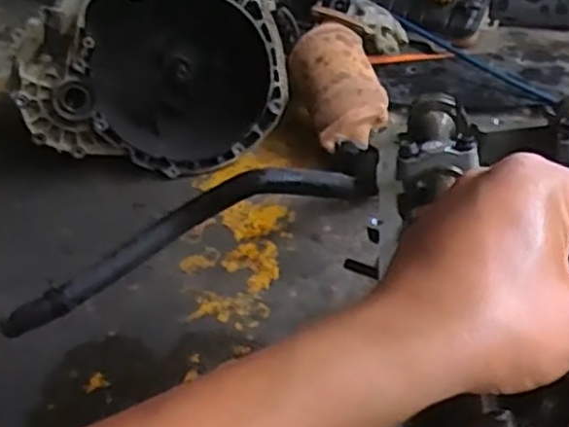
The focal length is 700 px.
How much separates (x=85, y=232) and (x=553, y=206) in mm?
1060

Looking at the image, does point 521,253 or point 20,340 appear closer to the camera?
point 521,253

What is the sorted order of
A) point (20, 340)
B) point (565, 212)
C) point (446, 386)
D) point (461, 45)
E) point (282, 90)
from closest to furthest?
point (446, 386)
point (565, 212)
point (20, 340)
point (282, 90)
point (461, 45)

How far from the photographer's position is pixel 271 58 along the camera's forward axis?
1.150m

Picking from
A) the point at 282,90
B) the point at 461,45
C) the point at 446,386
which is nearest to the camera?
the point at 446,386

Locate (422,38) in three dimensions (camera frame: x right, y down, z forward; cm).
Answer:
(27.9, -35.5, 142.7)

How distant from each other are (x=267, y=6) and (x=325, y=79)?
0.499 feet

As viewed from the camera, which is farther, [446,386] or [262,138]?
[262,138]

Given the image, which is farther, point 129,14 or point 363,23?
point 363,23

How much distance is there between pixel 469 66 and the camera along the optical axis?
4.460ft

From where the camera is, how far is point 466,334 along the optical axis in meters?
0.235

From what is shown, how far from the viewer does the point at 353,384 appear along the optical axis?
0.233 meters

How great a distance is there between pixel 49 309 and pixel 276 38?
26.43 inches

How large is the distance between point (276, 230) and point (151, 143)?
0.284 m

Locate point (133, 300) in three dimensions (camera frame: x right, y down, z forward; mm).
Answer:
(-223, 128, 1036)

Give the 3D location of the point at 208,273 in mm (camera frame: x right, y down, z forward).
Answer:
(-114, 90, 1053)

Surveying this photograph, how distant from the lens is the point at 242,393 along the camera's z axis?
0.237 metres

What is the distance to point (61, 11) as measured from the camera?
44.18 inches

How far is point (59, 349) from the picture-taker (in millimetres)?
1004

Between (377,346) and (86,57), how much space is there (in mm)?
970

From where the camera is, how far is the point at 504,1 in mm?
1510

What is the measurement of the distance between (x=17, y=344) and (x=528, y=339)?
89.8 cm

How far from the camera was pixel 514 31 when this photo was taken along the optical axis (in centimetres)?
157.0
